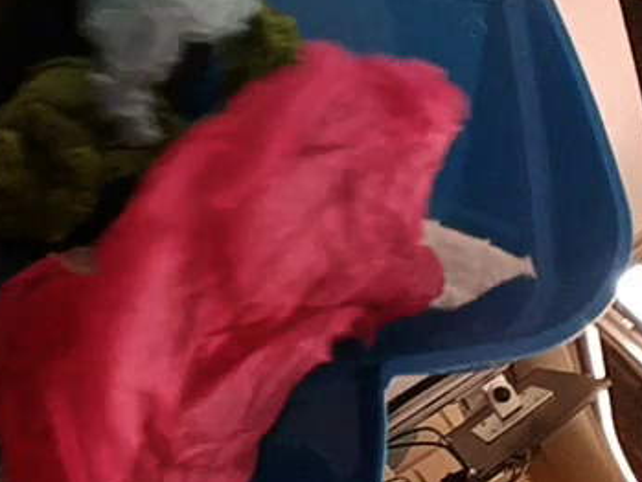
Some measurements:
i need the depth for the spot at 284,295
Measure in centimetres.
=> approx. 8.4 centimetres
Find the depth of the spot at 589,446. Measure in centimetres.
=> approx. 507.5 centimetres
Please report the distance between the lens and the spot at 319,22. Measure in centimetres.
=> approx. 13.9 centimetres
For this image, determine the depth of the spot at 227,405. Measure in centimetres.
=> approx. 7.9 centimetres
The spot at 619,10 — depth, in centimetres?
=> approx. 69.1 centimetres
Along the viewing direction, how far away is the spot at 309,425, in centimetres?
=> approx. 8.3 centimetres
